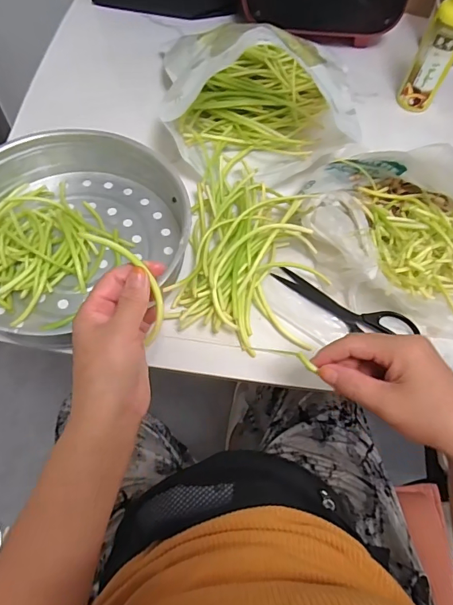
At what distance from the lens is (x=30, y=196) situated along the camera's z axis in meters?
0.51

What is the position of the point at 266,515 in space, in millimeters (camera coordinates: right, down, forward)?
(35, 187, 370)

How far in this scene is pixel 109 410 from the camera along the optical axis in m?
0.28

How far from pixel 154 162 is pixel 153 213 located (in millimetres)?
69

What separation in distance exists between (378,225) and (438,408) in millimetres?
262

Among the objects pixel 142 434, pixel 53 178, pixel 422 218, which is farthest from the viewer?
pixel 142 434

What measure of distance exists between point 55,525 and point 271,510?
0.611ft

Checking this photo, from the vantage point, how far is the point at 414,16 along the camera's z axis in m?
0.76

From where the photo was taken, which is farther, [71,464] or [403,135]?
[403,135]

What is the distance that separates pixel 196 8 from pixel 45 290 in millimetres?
600

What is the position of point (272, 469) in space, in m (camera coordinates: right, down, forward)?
(0.048, 0.177, 0.447)

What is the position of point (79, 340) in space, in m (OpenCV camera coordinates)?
(-0.106, 0.027, 0.304)

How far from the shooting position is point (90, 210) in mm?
522

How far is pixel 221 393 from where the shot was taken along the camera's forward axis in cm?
114.0

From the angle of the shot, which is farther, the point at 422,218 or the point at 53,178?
the point at 53,178

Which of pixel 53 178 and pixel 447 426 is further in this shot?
pixel 53 178

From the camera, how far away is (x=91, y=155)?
1.745 ft

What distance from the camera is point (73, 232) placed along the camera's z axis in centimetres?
48.3

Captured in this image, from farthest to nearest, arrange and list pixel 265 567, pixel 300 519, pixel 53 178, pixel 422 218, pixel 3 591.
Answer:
pixel 53 178 → pixel 422 218 → pixel 300 519 → pixel 265 567 → pixel 3 591

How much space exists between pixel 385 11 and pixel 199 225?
1.552 ft

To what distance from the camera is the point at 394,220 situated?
0.49 meters

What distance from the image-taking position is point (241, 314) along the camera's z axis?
450mm

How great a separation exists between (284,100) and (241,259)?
0.26 meters
